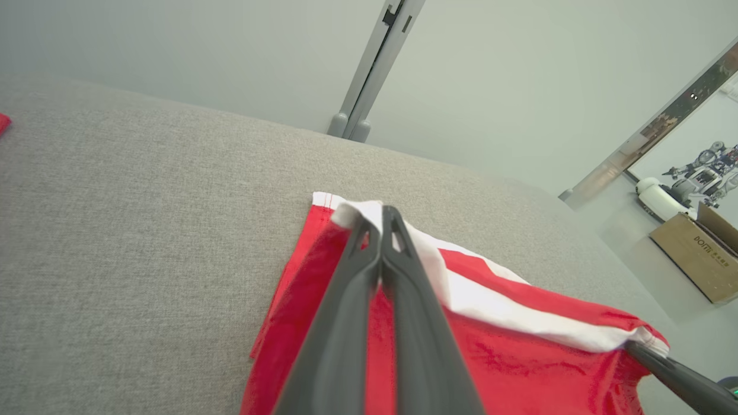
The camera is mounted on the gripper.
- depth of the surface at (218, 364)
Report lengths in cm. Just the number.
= 15.9
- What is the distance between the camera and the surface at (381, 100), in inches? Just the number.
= 29.2
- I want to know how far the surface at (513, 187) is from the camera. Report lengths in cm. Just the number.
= 55.8
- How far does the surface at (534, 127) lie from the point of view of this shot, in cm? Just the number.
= 93.3
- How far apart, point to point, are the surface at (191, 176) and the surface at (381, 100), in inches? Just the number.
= 23.3
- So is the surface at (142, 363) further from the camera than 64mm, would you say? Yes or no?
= yes
